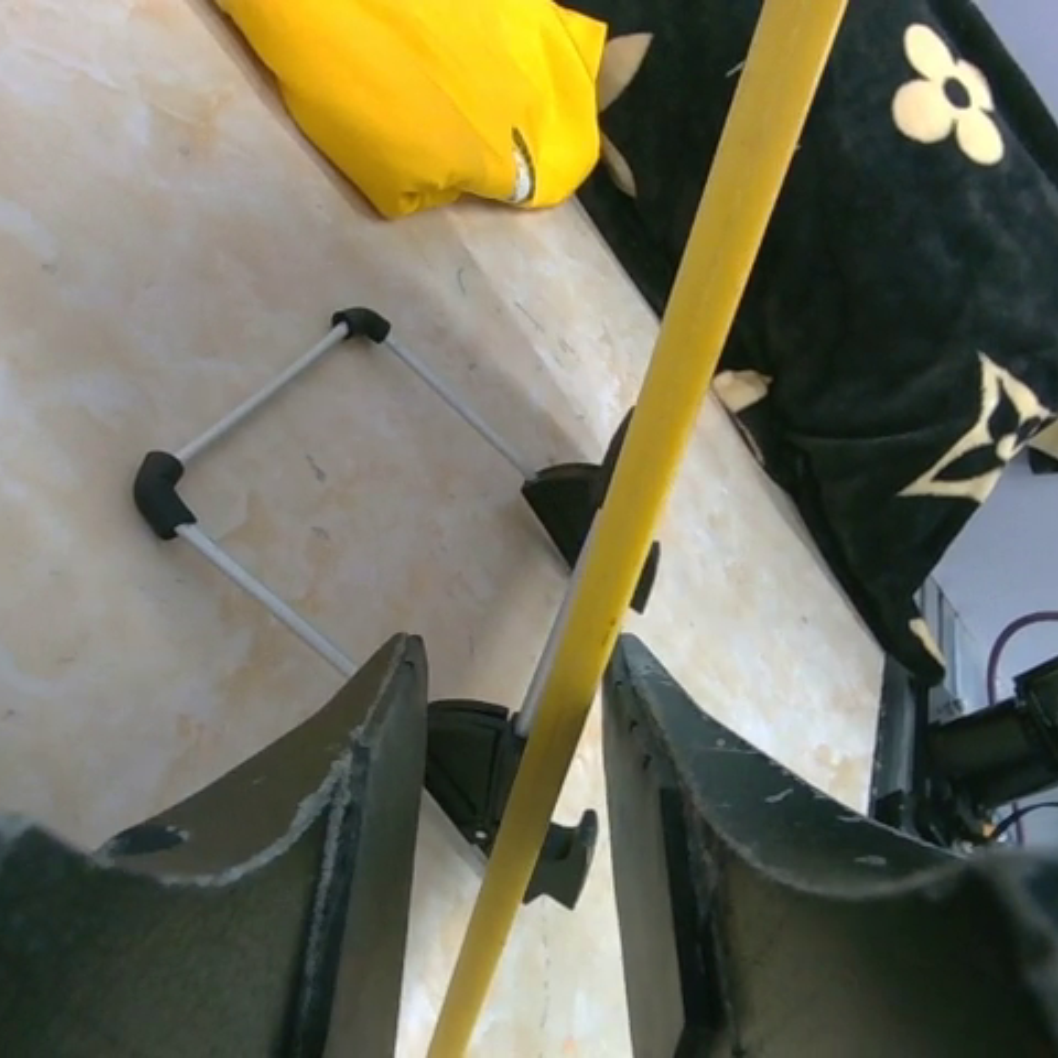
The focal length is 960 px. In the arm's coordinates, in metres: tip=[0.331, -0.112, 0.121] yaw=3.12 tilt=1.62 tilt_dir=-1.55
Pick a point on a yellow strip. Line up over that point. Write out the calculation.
Yellow strip: at (594, 616)
Where the gripper would land: (163, 878)
Error right in the picture ≈ -0.013 m, ignoring height (the point only appears right of the landing spot because of the viewpoint)
Error up in the picture ≈ -0.017 m, ignoring height (the point only appears above the landing spot because of the viewpoint)
Picture right, in the arm's axes = (cos(yaw), sin(yaw)) = (cos(3.12), sin(3.12)) = (-1.000, 0.022)
Picture up, in the arm's axes = (-sin(yaw), cos(yaw)) = (-0.022, -1.000)
Move = error right × picture right + error up × picture up = -0.013 × (-1.000, 0.022) + (-0.017) × (-0.022, -1.000) = (0.013, 0.017) m
Target = tip + move = (0.331, -0.112) + (0.013, 0.017) = (0.344, -0.095) m
Distance to move = √(0.013² + 0.017²) = 0.021 m
Lined up before the move (within 0.02 m)? 0.021 ≥ 0.02, so no
